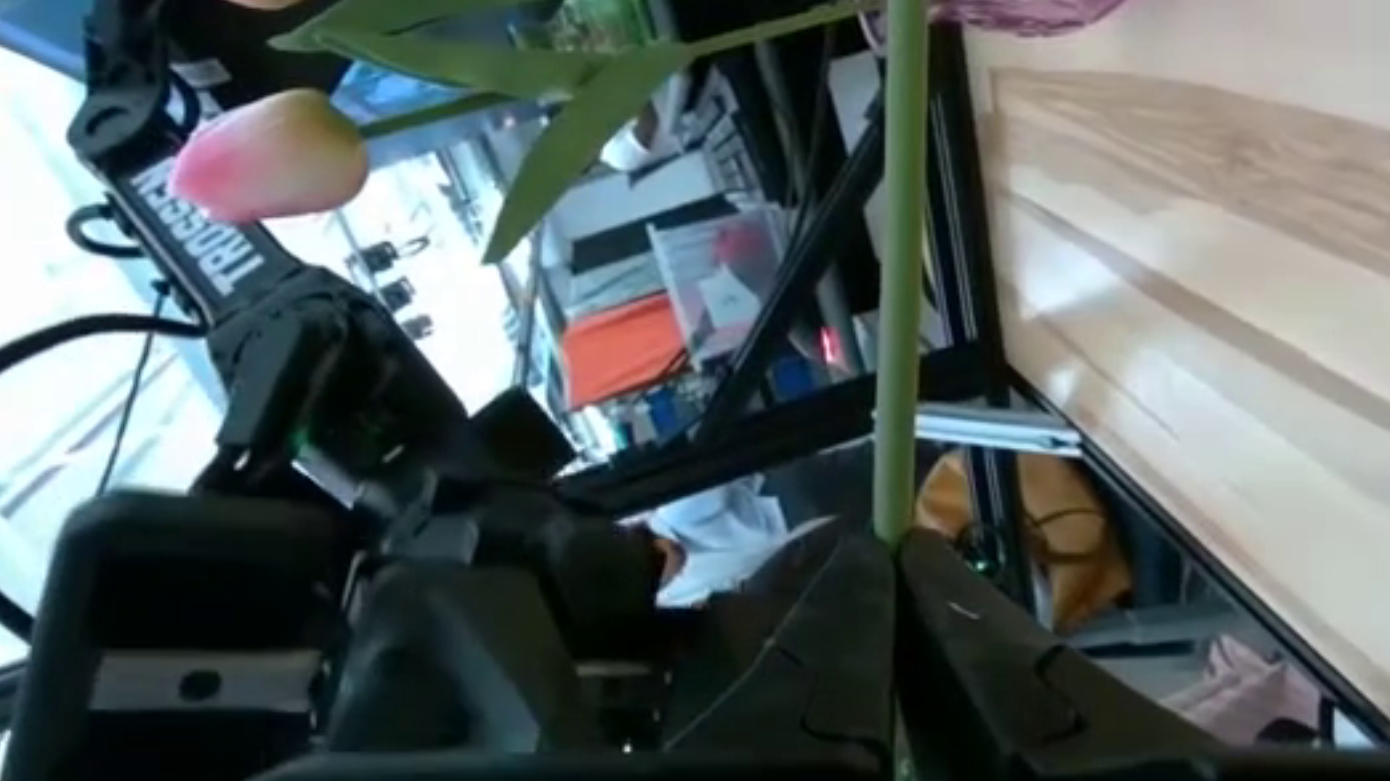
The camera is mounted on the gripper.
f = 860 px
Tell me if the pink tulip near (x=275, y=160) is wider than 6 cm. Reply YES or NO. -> NO
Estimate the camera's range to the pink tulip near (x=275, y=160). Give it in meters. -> 0.217 m
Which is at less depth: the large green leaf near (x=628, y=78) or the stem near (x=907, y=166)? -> The stem
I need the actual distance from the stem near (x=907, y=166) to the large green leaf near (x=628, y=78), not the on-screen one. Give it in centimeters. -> 18.7 cm
